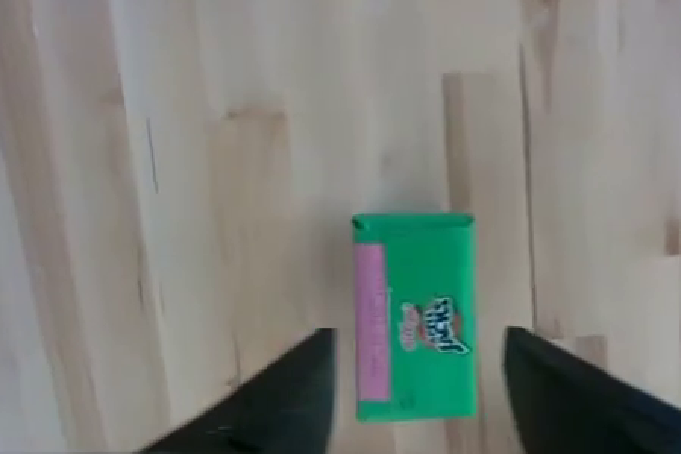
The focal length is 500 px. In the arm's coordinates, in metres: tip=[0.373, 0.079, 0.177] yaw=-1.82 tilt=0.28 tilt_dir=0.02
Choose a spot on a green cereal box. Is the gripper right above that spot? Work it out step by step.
Green cereal box: pixel (413, 248)
Going straight down, the gripper lands at: (432, 311)
Offset right in the picture: about -0.007 m
Offset up in the picture: about 0.021 m
Picture right, in the arm's axes = (cos(yaw), sin(yaw)) = (cos(-1.82), sin(-1.82)) = (-0.247, -0.969)
Picture up, in the arm's axes = (-sin(yaw), cos(yaw)) = (0.969, -0.247)
Move = offset right * picture right + offset up * picture up = -0.007 * (-0.247, -0.969) + 0.021 * (0.969, -0.247) = (0.022, 0.002) m
New position = tip + move = (0.373, 0.079) + (0.022, 0.002) = (0.395, 0.081) m
Length of the move = sqrt(0.022^2 + 0.002^2) = 0.022 m
Lined up (within 0.02 m)? 0.022 >= 0.02, so no
